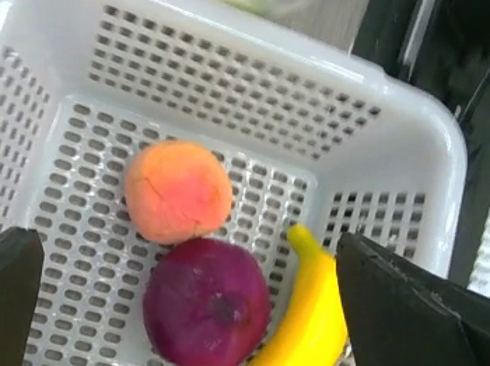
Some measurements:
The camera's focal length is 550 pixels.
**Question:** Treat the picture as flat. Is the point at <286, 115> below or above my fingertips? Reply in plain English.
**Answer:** In the picture, the point at <286, 115> is above the fingertips.

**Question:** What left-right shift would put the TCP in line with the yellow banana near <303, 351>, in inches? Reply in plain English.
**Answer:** Taken left-right from the claw, the yellow banana near <303, 351> is located 2.4 in to the right.

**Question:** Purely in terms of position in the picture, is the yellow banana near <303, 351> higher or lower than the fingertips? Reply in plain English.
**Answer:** In the picture, the yellow banana near <303, 351> appears lower than the fingertips.

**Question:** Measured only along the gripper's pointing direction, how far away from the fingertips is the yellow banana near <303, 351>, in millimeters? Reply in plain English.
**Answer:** The remaining forward travel before the fingers are even with the yellow banana near <303, 351> is 37 mm.

